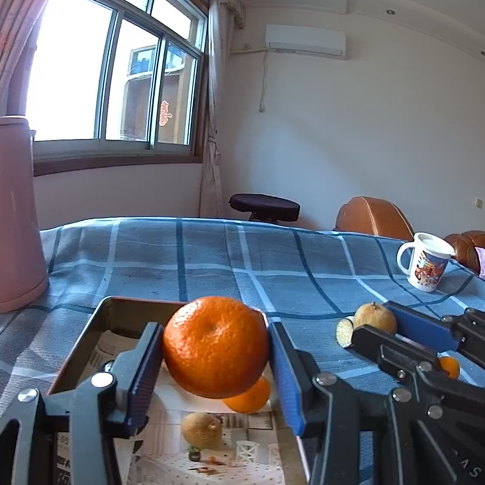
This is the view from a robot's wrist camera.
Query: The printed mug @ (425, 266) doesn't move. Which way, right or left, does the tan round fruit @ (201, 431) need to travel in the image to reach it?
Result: right
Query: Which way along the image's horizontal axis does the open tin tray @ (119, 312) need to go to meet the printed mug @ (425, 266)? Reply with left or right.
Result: right
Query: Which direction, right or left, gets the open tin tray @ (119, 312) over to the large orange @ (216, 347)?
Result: right
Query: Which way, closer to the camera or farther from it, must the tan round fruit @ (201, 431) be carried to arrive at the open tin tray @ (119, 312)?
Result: farther
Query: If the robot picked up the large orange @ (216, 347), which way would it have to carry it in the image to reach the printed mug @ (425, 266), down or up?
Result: up
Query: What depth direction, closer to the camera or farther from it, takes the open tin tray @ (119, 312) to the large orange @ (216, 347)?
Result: closer
